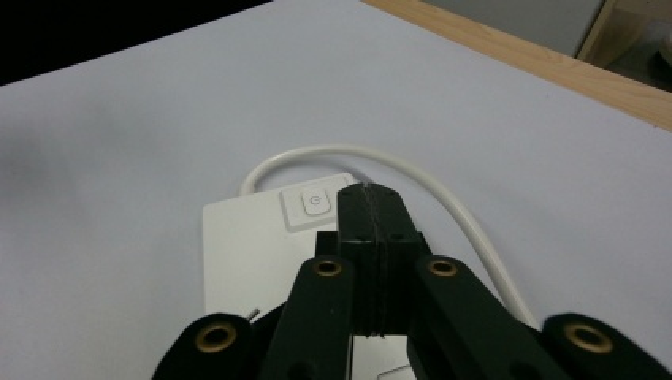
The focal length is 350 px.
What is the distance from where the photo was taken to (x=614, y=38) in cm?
118.5

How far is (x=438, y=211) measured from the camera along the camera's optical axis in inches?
8.09

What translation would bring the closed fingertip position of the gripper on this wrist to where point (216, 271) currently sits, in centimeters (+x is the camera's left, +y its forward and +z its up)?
(6.4, 4.7, -2.9)

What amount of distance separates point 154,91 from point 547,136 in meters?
0.324

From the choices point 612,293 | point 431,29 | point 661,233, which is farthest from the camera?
point 431,29

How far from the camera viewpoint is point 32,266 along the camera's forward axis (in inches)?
7.57

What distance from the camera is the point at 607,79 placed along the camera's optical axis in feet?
1.045

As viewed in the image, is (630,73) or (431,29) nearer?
(431,29)

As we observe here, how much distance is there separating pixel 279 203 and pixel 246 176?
0.153ft

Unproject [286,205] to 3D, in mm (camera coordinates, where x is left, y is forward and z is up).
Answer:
(25, 180, -7)

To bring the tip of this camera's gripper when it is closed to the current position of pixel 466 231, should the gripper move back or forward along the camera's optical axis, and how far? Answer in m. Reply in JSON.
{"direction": "forward", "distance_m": 0.077}

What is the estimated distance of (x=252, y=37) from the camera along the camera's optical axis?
0.368m

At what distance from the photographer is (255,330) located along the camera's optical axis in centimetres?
6.0

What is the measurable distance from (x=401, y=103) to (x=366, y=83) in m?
0.042

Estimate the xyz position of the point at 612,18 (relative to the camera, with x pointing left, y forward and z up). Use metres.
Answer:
(-0.859, 1.056, 0.535)

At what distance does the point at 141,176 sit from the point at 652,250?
1.013ft

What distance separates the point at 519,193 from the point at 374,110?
12.2cm

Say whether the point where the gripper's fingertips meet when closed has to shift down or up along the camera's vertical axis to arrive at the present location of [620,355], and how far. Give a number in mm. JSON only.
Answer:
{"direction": "down", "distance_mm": 17}

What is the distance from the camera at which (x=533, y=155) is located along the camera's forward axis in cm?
23.2

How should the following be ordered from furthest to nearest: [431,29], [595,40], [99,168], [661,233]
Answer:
[595,40], [431,29], [99,168], [661,233]

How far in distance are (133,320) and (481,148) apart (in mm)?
233

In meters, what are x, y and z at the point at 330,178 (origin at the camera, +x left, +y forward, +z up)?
(0.002, 0.192, 0.007)

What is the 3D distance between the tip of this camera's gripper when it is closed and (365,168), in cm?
12.2

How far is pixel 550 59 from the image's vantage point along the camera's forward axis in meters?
0.347

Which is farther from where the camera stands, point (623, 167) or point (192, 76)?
point (192, 76)

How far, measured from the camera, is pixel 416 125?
0.845ft
